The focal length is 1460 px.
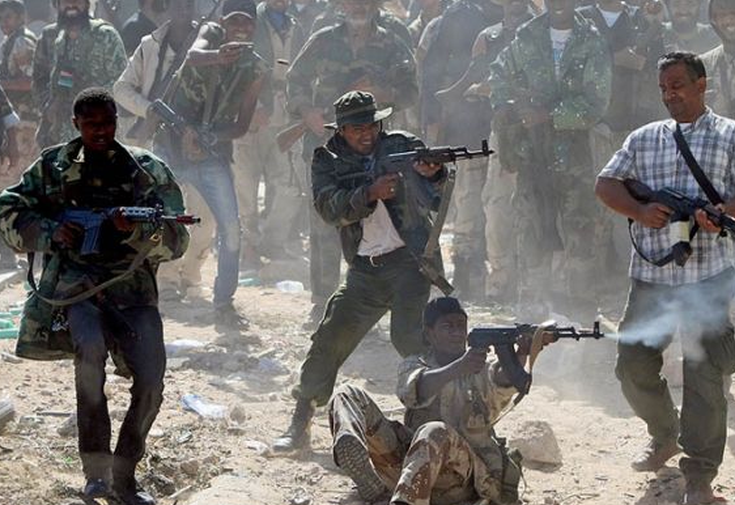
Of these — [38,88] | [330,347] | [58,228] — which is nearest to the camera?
[58,228]

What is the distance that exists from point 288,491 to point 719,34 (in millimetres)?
4173

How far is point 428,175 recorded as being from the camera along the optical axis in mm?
7256

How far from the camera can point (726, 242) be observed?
6654 mm

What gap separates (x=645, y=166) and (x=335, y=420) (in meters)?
1.83

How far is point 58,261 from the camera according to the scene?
6198 millimetres

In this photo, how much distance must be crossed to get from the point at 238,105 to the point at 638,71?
118 inches

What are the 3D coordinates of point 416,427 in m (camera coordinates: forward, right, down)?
(6.61, 0.22, 0.79)

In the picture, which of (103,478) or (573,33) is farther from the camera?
(573,33)

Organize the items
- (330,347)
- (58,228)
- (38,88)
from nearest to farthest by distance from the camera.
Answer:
(58,228) → (330,347) → (38,88)

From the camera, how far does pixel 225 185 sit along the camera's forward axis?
10634mm

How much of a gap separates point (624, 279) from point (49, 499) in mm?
6292

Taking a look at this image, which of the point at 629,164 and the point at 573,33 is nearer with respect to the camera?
the point at 629,164

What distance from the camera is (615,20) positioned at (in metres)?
11.0

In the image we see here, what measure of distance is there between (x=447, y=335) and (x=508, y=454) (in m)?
0.64

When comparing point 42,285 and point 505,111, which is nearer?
point 42,285

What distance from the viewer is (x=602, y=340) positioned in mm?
10006

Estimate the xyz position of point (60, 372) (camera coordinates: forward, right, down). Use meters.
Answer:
(9.22, -1.92, 0.75)

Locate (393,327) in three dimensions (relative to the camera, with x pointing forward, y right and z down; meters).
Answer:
(7.56, 0.13, 0.39)

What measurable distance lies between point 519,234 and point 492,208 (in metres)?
0.70

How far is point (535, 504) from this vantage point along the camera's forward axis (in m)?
6.89

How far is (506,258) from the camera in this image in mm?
11414

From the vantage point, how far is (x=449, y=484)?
6520 mm
